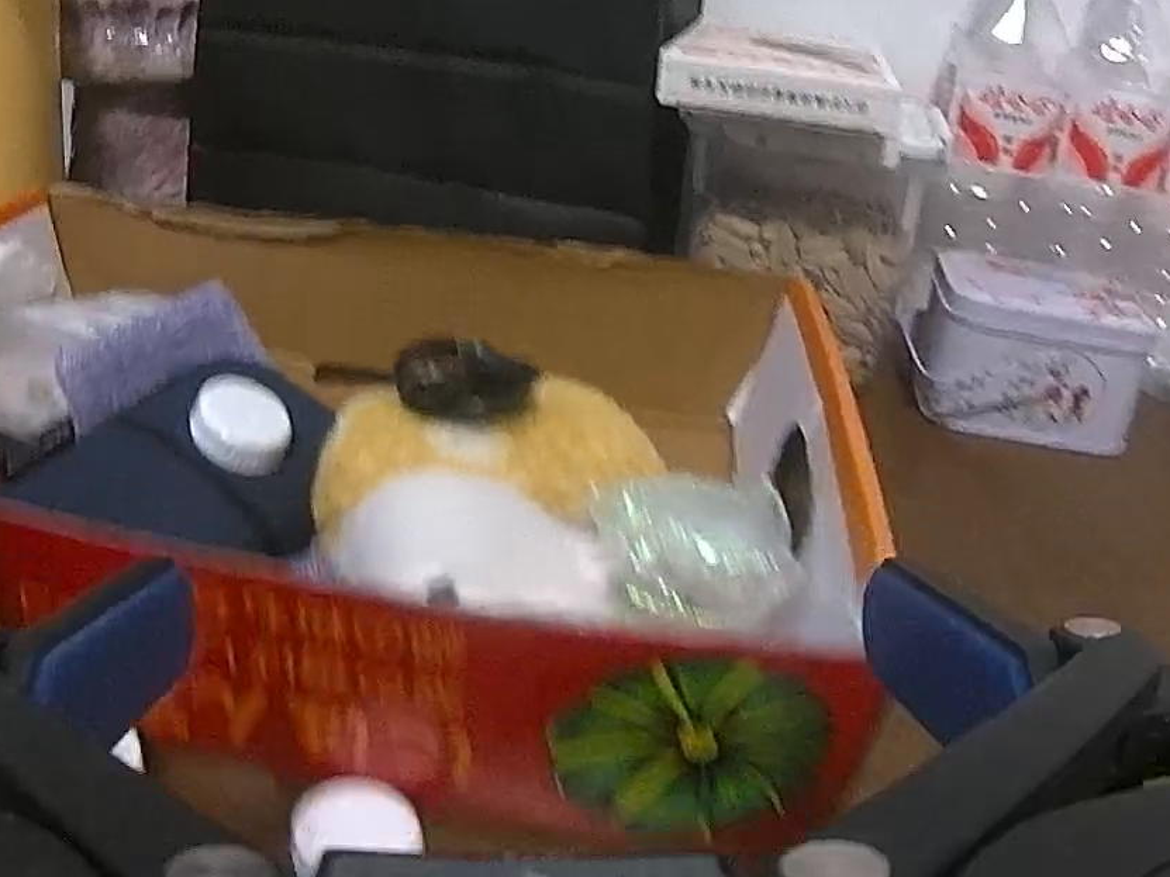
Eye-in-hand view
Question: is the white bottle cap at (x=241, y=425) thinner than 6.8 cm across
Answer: Yes.

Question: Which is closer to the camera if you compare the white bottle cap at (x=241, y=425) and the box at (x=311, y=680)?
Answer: box

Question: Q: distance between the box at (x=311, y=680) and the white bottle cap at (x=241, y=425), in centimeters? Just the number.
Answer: 10.6

